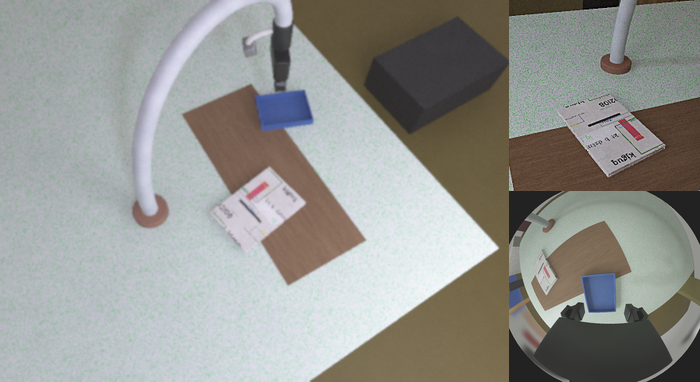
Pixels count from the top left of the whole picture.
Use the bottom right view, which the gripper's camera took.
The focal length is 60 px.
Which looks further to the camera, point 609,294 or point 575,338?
point 609,294

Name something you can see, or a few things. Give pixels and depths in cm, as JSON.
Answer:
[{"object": "tray", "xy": [600, 292], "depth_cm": 24.0}, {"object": "book", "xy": [544, 272], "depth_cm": 21.5}]

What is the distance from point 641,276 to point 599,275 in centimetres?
16.1

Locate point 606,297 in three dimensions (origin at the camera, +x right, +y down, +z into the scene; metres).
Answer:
(0.009, 0.044, 0.246)

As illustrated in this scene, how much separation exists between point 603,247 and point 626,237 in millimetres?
97

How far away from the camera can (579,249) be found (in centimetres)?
19.9

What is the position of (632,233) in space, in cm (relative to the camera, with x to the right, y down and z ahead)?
(10.5, -20.2, 17.4)

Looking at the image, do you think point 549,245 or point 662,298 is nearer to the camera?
point 549,245

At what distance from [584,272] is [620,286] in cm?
14.0

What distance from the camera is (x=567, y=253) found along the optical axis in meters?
0.202

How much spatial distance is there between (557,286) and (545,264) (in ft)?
0.432

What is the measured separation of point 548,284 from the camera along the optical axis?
23.2 centimetres

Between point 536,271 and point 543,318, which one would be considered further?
point 543,318

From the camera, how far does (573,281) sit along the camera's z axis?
9.24 inches

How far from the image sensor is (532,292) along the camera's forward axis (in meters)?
0.269

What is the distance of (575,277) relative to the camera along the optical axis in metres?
0.229

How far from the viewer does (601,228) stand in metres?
0.173

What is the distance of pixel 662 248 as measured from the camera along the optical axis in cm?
17.5
